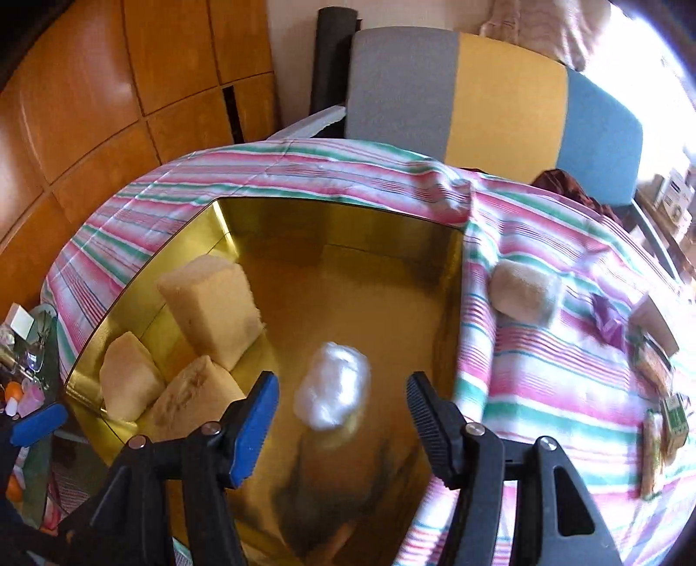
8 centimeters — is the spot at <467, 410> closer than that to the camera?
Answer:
no
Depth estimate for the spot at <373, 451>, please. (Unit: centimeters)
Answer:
15.4 centimeters
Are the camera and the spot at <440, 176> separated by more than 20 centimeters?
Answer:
yes
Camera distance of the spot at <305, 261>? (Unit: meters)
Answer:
0.264 meters
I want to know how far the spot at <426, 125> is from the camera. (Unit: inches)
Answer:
27.8 inches
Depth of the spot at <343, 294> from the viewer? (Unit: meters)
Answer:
0.235 meters
